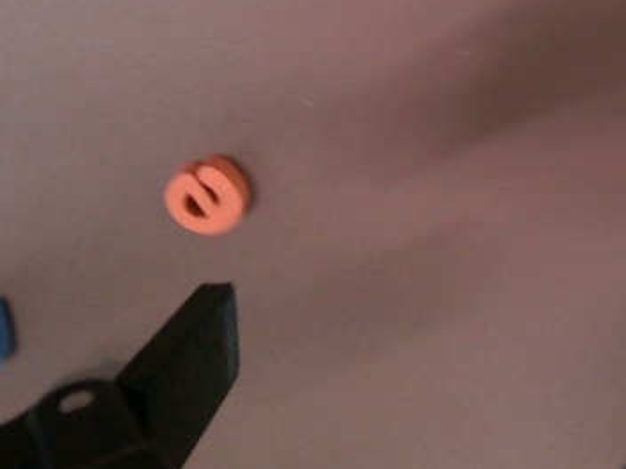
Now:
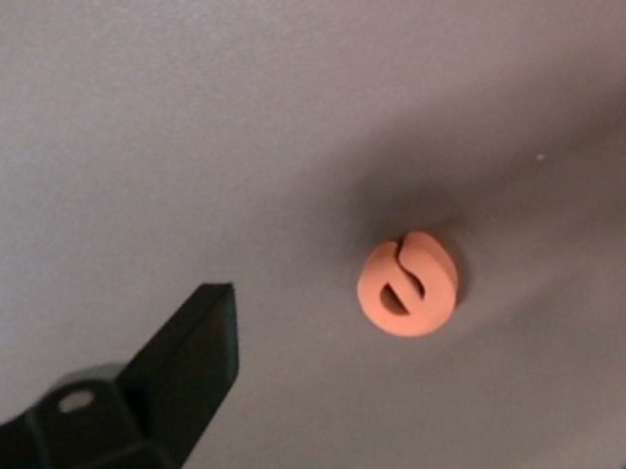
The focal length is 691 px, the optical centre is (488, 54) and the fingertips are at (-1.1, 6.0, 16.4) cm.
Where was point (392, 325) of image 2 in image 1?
[193, 225]
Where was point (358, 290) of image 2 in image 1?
[165, 197]
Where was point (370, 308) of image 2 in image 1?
[175, 211]
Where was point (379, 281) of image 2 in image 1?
[182, 191]
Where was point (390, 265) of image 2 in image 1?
[190, 180]
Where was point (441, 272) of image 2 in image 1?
[232, 187]
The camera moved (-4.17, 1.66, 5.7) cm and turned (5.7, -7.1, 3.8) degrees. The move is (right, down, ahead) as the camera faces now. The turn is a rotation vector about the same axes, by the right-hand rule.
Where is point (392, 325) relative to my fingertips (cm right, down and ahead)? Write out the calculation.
In image 1: (193, 225)
Lens distortion: small
Corrected for the turn = (193, 225) rotated by (-5.7, 7.1, -3.8) degrees = (296, 307)
Parallax in x = 296 - 392 = -96 px
Pixels from centre = 296 - 488 = -192 px
Depth = (focal length × move right - pixels from centre × move ahead) / parallax = (691 × (-4.17) - (-192) × 5.7) / (-96) = (-2881.47 - (-1094.4)) / (-96) = -1787.07 / (-96) = 18.6 cm
Right of the camera = (x - centre x) × depth / focal length = (392 - 488) × 18.6 / 691 = -2.6 cm
Down from the camera = (y - centre y) × depth / focal length = (325 - 54) × 18.6 / 691 = 7.3 cm
Offset = (right, down, depth) - fingertips = (-2.6, 7.3, 18.6) - (-1.1, 6.0, 16.4) = (-1.5, 1.3, 2.2) cm
Between the fingers? no
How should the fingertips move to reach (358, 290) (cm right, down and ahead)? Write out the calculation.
In image 1: (165, 197)
Lens distortion: small
Corrected for the turn = (165, 197) rotated by (-5.7, 7.1, -3.8) degrees = (269, 280)
Parallax in x = 269 - 358 = -89 px
Pixels from centre = 269 - 488 = -219 px
Depth = (focal length × move right - pixels from centre × move ahead) / parallax = (691 × (-4.17) - (-219) × 5.7) / (-89) = (-2881.47 - (-1248.3)) / (-89) = -1633.17 / (-89) = 18.4 cm
Right of the camera = (x - centre x) × depth / focal length = (358 - 488) × 18.4 / 691 = -3.5 cm
Down from the camera = (y - centre y) × depth / focal length = (290 - 54) × 18.4 / 691 = 6.3 cm
Offset = (right, down, depth) - fingertips = (-3.5, 6.3, 18.4) - (-1.1, 6.0, 16.4) = (-2.4, 0.3, 2.0) cm
Between the fingers? no
